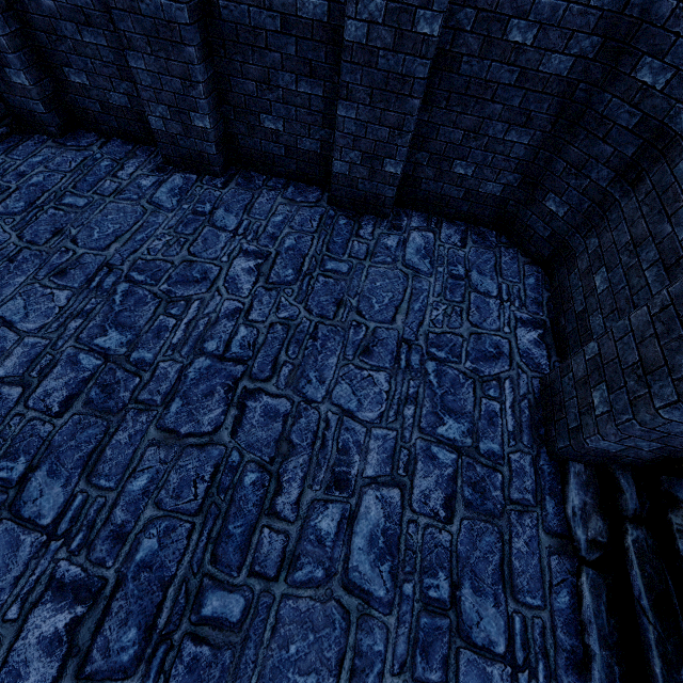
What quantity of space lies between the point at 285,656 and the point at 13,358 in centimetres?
384

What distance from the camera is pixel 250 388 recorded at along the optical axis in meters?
3.65

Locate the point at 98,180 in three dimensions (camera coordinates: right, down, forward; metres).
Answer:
(-3.65, -2.42, 5.14)

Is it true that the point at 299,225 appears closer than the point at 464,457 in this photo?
No

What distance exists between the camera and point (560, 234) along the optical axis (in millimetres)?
4723

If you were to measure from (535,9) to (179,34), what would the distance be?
389 cm

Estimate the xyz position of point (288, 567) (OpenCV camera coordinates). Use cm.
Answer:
(-44, 189, 286)

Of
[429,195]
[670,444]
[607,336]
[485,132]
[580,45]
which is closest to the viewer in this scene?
[670,444]

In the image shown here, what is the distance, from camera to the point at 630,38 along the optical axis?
11.1 feet

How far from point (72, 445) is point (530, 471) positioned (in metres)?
4.48

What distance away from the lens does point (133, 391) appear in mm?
3504

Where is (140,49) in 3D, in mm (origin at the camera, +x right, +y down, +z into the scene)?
(-2483, -3602, 4215)

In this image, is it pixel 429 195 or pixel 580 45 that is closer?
pixel 580 45

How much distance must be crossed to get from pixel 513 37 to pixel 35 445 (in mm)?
6290

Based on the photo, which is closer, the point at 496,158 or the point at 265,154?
the point at 496,158

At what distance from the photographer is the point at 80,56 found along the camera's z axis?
4801 mm

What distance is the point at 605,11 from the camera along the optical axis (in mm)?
3348

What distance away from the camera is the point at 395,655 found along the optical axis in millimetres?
2633

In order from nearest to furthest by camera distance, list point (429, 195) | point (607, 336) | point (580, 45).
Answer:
point (607, 336) < point (580, 45) < point (429, 195)

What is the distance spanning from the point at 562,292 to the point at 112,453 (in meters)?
5.58

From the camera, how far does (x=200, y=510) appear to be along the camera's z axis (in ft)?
9.86

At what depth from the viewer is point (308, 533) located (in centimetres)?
300

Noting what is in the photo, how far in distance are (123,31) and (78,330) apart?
11.9 feet
